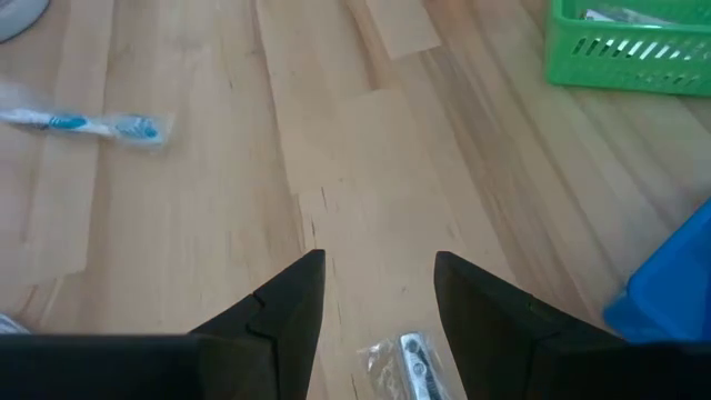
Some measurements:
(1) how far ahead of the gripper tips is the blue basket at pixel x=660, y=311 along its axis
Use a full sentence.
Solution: Along the gripper's pointing direction, the blue basket at pixel x=660, y=311 lies ahead of the fingertips by 10 millimetres.
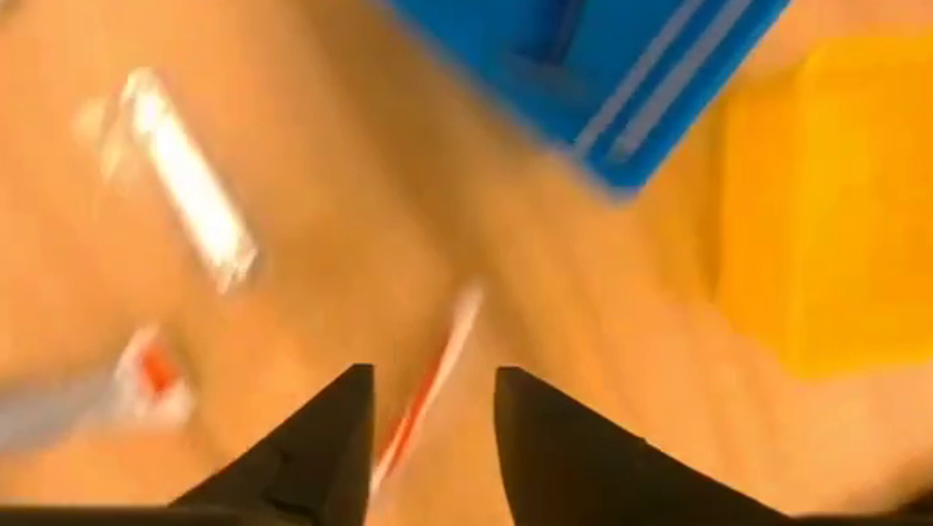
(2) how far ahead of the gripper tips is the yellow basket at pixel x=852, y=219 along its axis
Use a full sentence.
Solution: Along the gripper's pointing direction, the yellow basket at pixel x=852, y=219 lies ahead of the fingertips by 153 millimetres.
